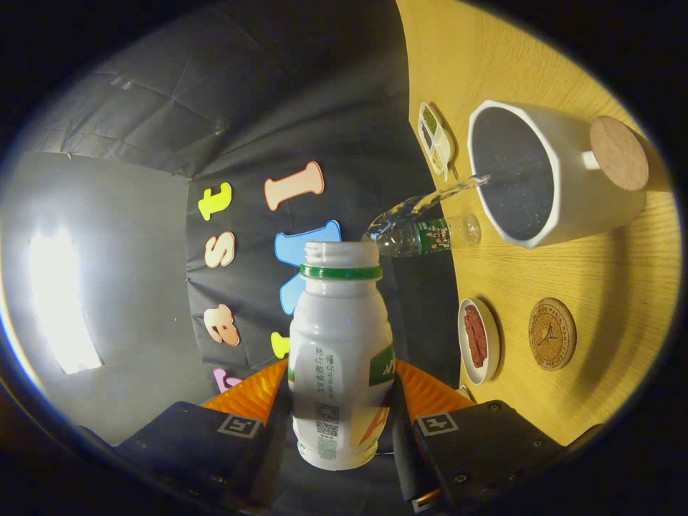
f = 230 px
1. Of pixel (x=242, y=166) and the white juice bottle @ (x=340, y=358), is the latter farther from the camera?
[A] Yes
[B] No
[B] No
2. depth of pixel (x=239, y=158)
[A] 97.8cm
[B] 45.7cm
[A] 97.8cm
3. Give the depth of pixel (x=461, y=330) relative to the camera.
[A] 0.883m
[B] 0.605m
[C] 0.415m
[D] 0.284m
[C] 0.415m
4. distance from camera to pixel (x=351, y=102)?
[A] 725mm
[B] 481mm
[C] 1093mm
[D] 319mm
[A] 725mm
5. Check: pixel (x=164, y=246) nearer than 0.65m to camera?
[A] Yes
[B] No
[B] No
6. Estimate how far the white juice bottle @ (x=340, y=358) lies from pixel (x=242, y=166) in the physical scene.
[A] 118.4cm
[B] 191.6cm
[A] 118.4cm
